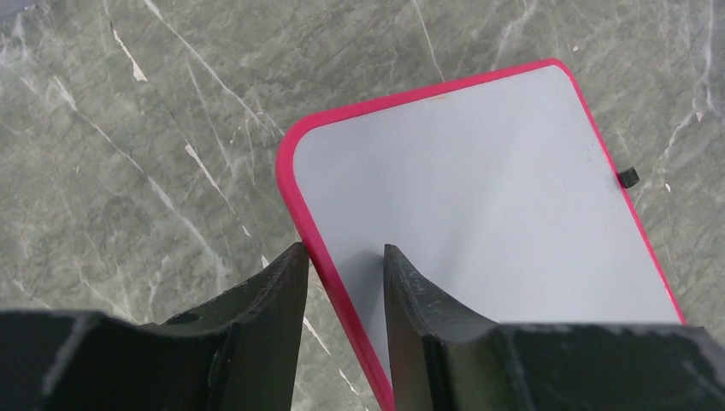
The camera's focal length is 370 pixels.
which of pixel (641, 139) and pixel (591, 230) does the camera see from farther away
pixel (641, 139)

Please report how much more distance separates the camera from pixel (593, 122) than from pixel (461, 286). Round it.
0.13 metres

Distance of pixel (467, 192) from the lens? Round it.
0.19 metres

If I'm looking through this camera, how far away is pixel (178, 310)? Round it.
0.30 metres

Camera-to-pixel (643, 229) range? Round it.
0.33 metres

